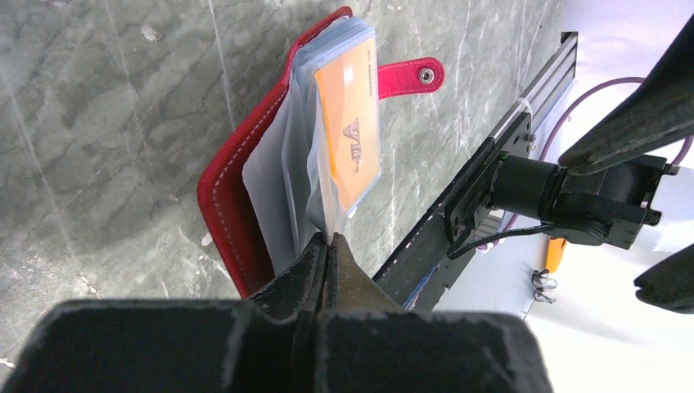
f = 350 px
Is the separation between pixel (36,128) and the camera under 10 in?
yes
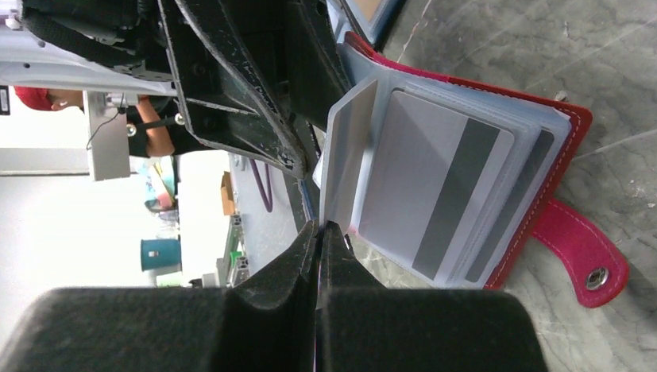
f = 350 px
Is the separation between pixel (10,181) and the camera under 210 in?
yes
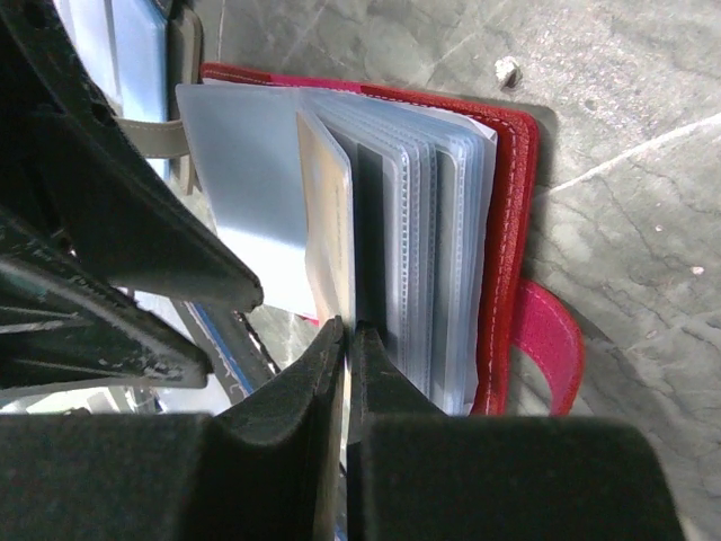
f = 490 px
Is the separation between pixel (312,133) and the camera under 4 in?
no
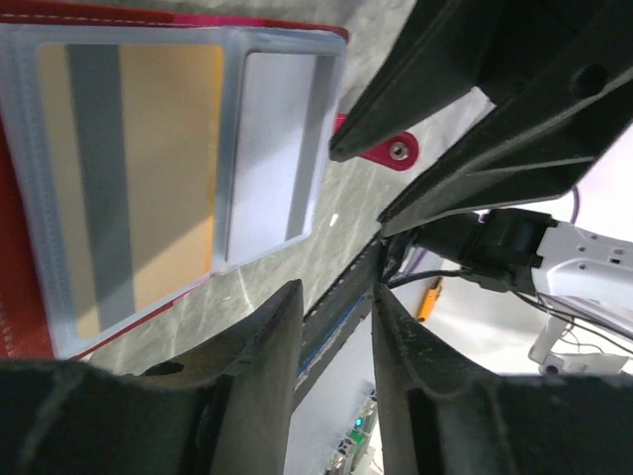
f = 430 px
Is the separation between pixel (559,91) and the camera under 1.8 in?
no
